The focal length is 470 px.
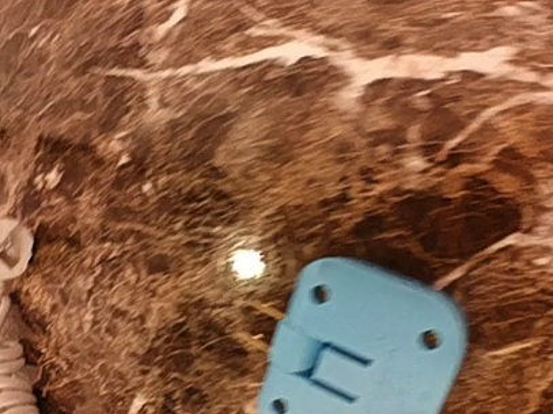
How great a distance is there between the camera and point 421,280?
0.14 metres

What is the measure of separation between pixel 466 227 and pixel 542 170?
30 millimetres

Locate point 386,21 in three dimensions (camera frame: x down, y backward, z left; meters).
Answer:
(-0.066, -0.153, -0.039)

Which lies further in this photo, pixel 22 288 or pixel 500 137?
pixel 22 288

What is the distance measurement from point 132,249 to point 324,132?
0.325ft

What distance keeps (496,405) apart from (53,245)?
0.716ft

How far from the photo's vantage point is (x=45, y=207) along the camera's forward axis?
23.4 cm

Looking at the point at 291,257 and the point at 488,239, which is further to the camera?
the point at 291,257

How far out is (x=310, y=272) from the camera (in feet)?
0.46

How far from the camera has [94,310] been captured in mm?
208

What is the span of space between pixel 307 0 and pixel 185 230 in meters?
0.10

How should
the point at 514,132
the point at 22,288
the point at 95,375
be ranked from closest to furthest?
1. the point at 514,132
2. the point at 95,375
3. the point at 22,288

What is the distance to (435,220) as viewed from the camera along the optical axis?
139mm

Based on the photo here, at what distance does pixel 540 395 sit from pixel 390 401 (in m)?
0.05

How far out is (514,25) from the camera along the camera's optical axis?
131mm

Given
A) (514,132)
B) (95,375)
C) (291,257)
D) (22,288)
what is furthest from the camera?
(22,288)

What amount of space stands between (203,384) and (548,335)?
128 millimetres

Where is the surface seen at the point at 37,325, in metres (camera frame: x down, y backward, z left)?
(0.064, -0.231, 0.134)

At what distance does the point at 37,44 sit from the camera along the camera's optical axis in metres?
0.26

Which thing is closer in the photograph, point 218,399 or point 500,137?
point 500,137

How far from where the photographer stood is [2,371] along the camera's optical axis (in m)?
0.21

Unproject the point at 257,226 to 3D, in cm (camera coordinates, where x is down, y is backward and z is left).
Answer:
(0.7, -16.9, 0.7)

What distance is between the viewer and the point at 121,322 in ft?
0.65
